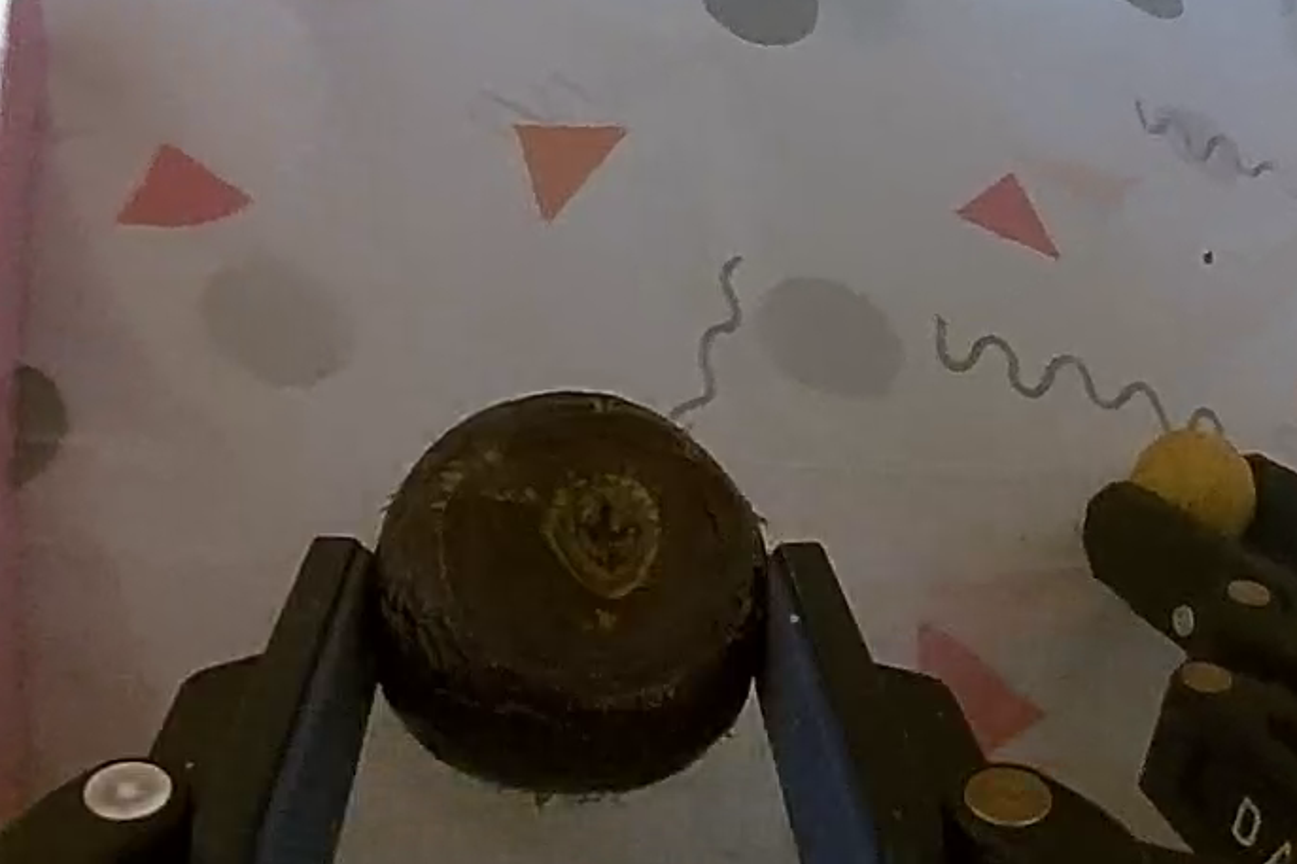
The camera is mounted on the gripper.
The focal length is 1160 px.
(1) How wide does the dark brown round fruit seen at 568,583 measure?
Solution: ~37 millimetres.
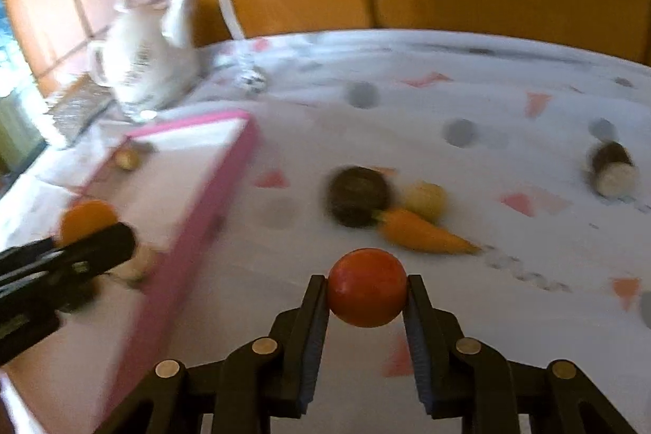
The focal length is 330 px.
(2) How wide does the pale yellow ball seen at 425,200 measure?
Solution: ~28 millimetres.
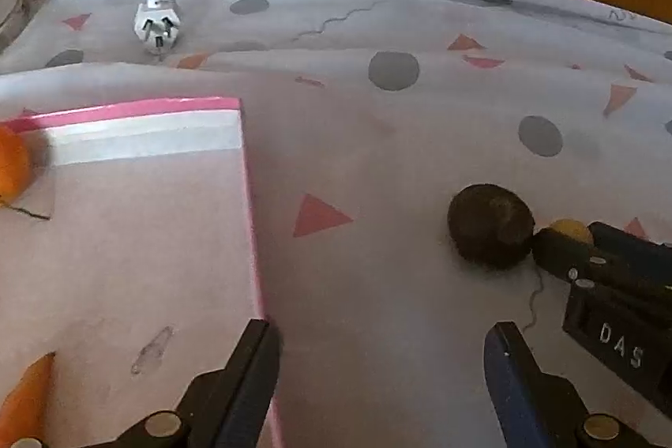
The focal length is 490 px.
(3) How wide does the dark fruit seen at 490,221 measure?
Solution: ~40 millimetres.
